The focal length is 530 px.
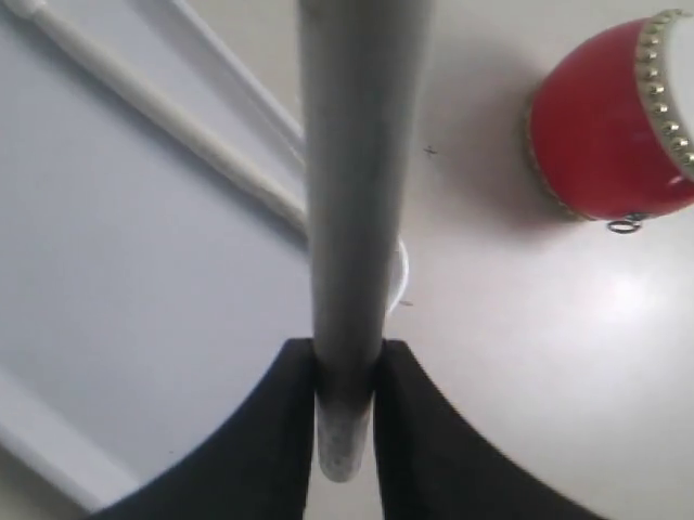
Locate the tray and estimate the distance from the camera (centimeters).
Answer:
(131, 326), 24.3 centimeters

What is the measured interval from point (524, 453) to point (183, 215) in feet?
0.84

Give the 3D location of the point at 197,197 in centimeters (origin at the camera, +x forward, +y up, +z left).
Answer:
(27.3, 2.0, 7.5)

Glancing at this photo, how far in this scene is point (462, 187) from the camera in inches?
14.39

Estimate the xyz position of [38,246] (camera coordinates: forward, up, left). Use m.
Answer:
(0.233, -0.005, 0.132)

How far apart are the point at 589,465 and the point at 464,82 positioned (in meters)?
0.28

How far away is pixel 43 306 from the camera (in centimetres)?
22.9

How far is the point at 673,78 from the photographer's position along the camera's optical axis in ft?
1.02

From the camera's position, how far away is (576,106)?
0.35 m

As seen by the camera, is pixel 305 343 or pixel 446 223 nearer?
pixel 305 343

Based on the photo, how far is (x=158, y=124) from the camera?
27.2 centimetres

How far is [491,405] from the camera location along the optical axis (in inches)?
13.27

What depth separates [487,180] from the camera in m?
0.38

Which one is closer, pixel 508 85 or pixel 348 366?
pixel 348 366

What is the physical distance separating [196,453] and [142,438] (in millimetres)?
186

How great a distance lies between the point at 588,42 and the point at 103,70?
301 mm

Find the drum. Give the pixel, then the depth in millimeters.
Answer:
(618, 120), 325 millimeters

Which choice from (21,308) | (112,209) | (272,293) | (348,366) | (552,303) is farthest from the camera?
(552,303)

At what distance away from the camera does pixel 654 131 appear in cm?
31.3
